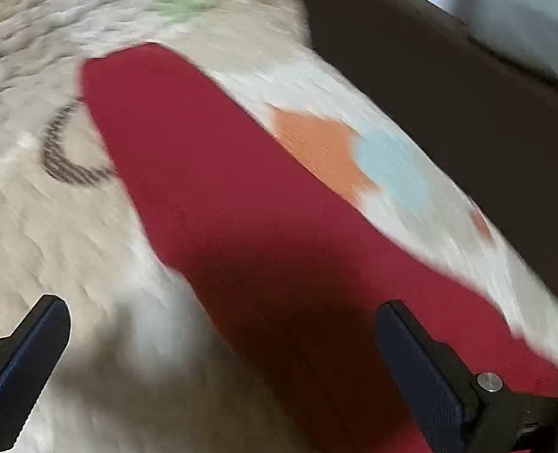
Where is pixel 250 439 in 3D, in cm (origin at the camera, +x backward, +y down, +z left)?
(-15.4, 10.0, 1.0)

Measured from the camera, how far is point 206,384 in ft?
0.517

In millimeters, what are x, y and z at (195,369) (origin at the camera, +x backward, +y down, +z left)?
(-158, 65, 36)

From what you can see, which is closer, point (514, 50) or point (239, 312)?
point (239, 312)

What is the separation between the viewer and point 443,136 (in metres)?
0.336

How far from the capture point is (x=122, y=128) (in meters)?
0.191

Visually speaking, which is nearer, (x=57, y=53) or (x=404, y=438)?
(x=404, y=438)

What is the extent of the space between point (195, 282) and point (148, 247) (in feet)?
0.094

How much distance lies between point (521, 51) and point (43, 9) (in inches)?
15.39

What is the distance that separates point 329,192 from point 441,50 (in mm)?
200

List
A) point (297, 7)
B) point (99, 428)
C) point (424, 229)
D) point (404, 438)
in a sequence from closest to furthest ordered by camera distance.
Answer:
point (99, 428) → point (404, 438) → point (424, 229) → point (297, 7)

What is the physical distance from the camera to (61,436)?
11.7cm

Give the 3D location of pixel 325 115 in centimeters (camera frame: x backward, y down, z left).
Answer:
(-27.7, -8.4, -3.7)

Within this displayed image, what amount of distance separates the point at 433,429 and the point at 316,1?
1.205ft

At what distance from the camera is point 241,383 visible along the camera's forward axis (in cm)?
16.5

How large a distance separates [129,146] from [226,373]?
0.129m

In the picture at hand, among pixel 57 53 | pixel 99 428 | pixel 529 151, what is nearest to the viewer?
pixel 99 428

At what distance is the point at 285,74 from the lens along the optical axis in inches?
11.11

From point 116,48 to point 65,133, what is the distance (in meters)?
0.084

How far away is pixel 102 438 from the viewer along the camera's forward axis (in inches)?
4.95

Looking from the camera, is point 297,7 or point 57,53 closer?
point 57,53

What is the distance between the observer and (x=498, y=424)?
0.061 metres

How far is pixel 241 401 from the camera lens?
0.528 feet
